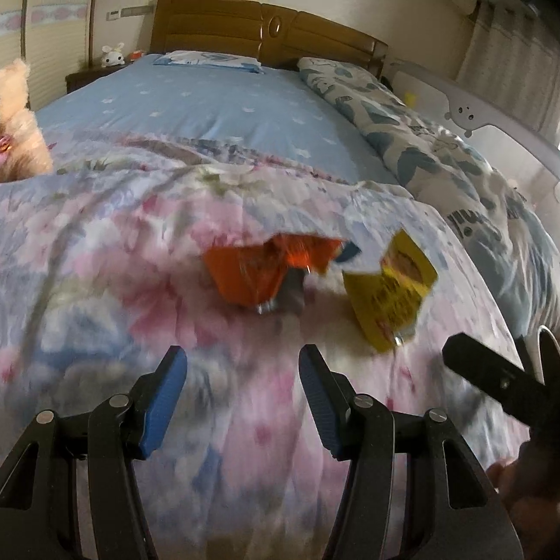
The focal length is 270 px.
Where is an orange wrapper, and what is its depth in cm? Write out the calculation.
Location: (257, 276)
Edge pixels: (214, 282), (334, 260)
Size in the image = √((334 - 214)² + (282 - 260)²) = 122 px
Actual size ≈ 7.0 cm
Depth = focal length × actual size / size in the image = 270 × 7.0 / 122 = 15.5 cm
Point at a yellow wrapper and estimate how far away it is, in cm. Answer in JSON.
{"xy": [391, 297], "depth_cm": 14.0}
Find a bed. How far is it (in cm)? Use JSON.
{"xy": [210, 104], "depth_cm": 65.1}
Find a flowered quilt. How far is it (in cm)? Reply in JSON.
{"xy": [81, 267], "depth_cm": 16.1}
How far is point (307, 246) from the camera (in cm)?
13.9
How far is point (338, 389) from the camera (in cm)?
8.2
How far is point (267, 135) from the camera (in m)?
0.538
